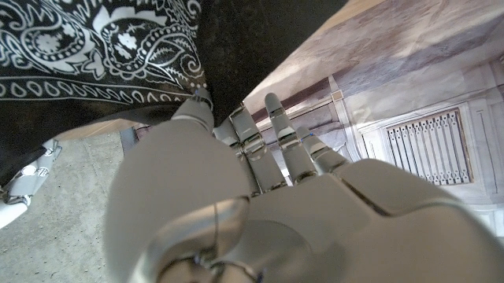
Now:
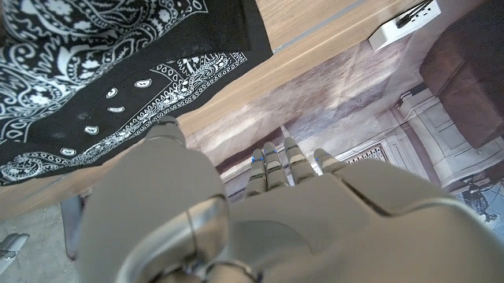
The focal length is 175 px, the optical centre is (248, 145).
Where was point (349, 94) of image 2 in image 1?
[431, 39]
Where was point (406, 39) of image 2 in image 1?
out of view
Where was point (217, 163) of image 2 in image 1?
[253, 111]
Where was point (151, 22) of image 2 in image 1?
out of view
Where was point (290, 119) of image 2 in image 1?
[342, 68]
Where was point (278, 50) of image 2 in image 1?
out of view
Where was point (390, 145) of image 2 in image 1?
[472, 112]
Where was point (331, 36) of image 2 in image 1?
out of view
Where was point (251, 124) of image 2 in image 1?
[294, 72]
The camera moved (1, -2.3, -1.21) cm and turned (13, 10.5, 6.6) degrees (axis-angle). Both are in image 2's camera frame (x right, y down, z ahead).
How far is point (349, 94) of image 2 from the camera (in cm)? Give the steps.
Same point in image 1: (431, 39)
Lens distortion: small, but non-square pixels can throw off triangulation
Depth: about 55.1 cm
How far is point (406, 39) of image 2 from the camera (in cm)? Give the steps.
Same point in image 1: out of view, so can't triangulate
Depth: about 54.1 cm
